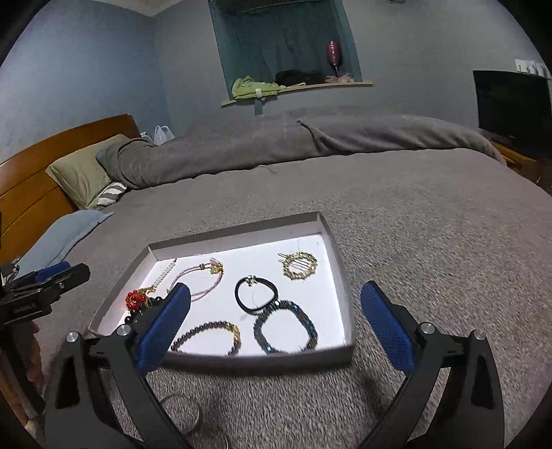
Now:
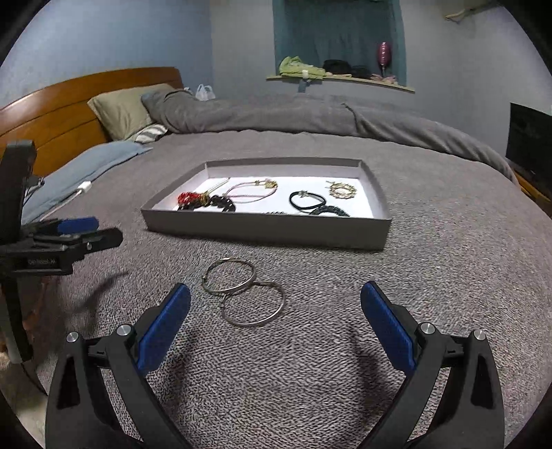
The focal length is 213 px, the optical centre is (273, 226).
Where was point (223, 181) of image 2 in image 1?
[169, 266]
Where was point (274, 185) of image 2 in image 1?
[220, 270]
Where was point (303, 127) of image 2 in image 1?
[259, 160]
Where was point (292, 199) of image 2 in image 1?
[238, 291]
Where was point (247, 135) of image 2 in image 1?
[202, 182]
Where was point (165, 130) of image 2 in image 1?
[124, 187]
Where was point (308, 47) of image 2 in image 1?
[258, 64]
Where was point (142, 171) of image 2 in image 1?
[101, 250]
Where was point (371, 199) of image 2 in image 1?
[335, 277]
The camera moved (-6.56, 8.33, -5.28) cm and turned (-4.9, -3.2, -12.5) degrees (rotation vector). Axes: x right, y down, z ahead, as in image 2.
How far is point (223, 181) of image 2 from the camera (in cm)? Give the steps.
Same point in image 1: (169, 266)
Lens distortion: too large to triangulate
Depth ~ 37.2 cm
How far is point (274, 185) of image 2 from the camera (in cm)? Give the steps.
Same point in image 1: (220, 270)
Lens distortion: small
Corrected for the turn = (220, 270) rotated by (4.9, 3.2, 12.5) degrees = (227, 240)
Disparity in y = 240 - 185 = 55 px
Pixels from centre = 240 - 226 = 14 px
Depth = (focal length * move down - pixels from centre * move ahead) / disparity = (213 * 8.33 - 14 * (-5.28)) / 55 = (1774.29 - (-73.92)) / 55 = 1848.21 / 55 = 33.6 cm
